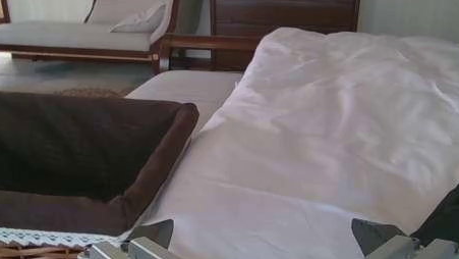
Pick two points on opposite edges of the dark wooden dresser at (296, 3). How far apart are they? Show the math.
True size ≈ 109.1 cm
Edges: (211, 3), (358, 3)
Size in the image = 358 − 211 = 147 px
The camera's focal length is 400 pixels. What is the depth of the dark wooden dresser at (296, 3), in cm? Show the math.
Distance = focal length × true size ÷ size in the image = 400 × 109.1 ÷ 147 = 296.9 cm
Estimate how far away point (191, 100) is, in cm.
134.0
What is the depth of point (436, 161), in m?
0.547
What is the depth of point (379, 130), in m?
0.662
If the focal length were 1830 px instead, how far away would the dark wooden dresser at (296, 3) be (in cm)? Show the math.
Distance = focal length × true size ÷ size in the image = 1830 × 109.1 ÷ 147 = 1358.2 cm
